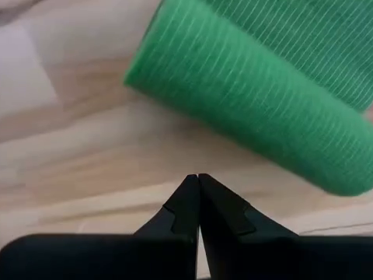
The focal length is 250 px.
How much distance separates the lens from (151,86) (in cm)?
7.9

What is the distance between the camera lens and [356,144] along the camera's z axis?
93 mm

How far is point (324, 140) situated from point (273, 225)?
0.141ft

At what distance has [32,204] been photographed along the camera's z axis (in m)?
0.14

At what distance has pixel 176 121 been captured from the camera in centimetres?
11.9

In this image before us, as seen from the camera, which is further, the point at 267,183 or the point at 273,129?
the point at 267,183

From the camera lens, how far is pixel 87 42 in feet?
0.32

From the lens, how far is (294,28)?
9.4cm

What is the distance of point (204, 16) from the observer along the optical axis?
0.07m

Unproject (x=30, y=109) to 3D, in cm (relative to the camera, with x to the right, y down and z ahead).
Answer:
(-7.2, -1.4, 11.2)

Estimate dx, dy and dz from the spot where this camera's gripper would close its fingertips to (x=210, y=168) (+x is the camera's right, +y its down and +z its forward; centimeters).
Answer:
(0.7, -0.5, 2.6)

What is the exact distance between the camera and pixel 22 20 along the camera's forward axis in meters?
0.09

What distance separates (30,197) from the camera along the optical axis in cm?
14.0

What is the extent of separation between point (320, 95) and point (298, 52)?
2.0 centimetres

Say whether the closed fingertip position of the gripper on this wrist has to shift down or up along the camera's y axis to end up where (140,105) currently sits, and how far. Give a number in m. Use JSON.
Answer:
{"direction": "up", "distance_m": 0.036}

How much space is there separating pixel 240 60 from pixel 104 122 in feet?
0.23

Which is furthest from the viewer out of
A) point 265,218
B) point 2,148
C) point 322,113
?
point 2,148

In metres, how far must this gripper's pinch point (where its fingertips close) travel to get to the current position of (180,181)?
0.03

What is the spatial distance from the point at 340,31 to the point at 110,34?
87 mm

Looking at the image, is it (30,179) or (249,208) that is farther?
(30,179)

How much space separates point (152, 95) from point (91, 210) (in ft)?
0.32

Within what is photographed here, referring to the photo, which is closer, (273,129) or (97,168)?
(273,129)

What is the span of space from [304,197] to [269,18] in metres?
0.10

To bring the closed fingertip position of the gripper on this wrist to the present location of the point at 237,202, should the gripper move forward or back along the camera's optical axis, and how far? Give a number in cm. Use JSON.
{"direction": "back", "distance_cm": 3.3}

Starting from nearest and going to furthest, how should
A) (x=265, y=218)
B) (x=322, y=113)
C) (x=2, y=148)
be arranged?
1. (x=265, y=218)
2. (x=322, y=113)
3. (x=2, y=148)

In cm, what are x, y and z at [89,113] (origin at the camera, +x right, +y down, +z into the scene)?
(-4.5, -1.2, 11.4)

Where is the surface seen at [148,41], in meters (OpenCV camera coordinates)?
(-0.011, -0.028, 0.073)
